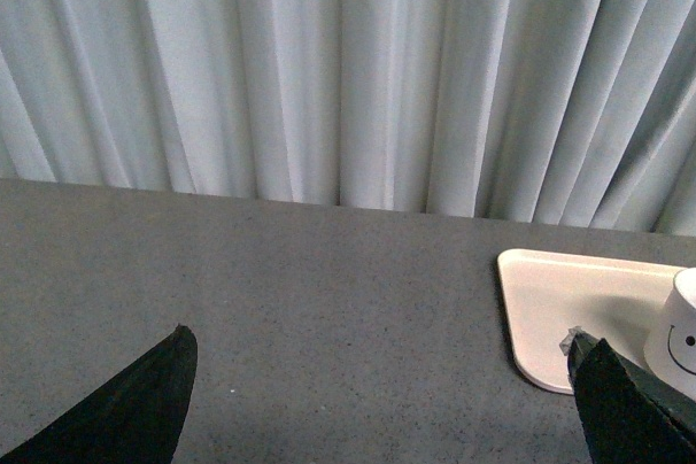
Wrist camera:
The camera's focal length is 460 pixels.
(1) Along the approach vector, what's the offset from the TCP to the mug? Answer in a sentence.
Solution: Counting only the direction the gripper points, the mug is ahead of the jaw tips by 21.5 cm.
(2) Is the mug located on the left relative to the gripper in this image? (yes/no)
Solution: no
